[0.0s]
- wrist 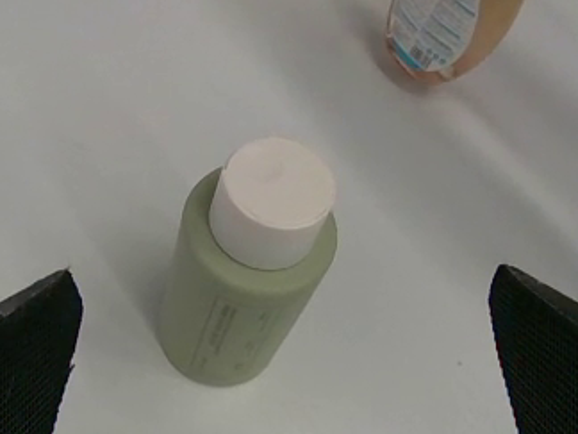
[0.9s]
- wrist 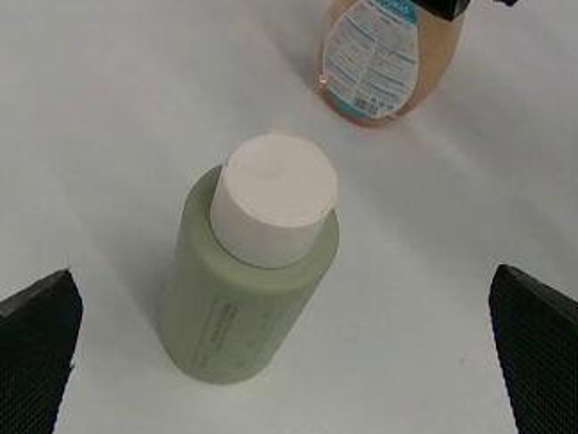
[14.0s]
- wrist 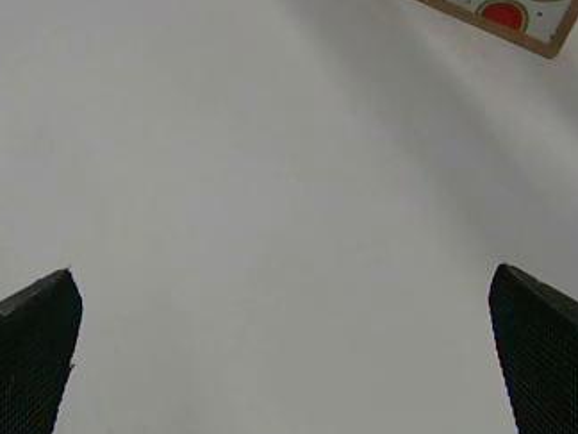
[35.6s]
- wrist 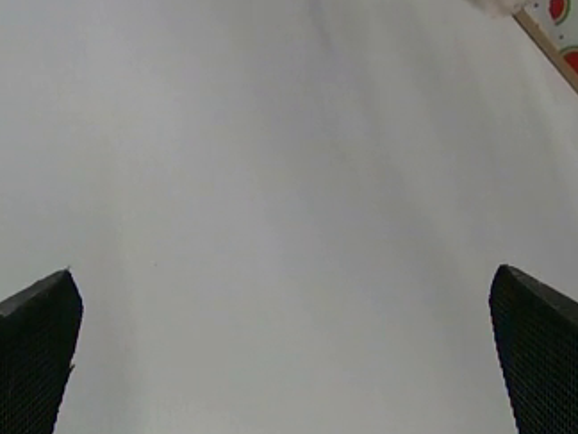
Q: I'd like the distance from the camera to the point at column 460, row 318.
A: ~444 mm
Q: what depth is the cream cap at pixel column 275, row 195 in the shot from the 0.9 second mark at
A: ~252 mm
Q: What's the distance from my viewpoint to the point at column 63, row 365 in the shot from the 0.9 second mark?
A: ~138 mm
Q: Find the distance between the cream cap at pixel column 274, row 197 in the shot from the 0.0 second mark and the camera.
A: ~254 mm
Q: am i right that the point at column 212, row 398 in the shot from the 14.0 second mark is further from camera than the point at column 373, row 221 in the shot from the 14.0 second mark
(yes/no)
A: no
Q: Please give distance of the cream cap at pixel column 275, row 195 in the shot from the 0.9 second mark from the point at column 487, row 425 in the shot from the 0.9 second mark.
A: ~218 mm
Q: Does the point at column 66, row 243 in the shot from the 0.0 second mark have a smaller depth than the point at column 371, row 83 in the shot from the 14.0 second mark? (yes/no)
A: yes
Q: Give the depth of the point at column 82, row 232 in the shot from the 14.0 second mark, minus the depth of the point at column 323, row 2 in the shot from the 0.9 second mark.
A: -125 mm
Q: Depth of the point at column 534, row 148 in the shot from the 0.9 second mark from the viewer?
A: ~503 mm
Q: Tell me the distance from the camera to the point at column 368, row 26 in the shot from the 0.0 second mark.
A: ~536 mm
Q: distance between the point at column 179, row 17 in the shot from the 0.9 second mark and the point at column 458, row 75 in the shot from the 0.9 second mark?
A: ~212 mm
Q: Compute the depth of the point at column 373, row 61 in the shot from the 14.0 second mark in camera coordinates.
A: ~539 mm
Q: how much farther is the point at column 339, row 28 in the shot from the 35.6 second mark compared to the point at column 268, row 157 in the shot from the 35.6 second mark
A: ~74 mm
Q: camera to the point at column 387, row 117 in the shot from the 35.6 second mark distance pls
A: ~478 mm
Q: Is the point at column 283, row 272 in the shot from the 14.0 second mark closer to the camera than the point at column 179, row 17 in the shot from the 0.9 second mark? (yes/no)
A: yes
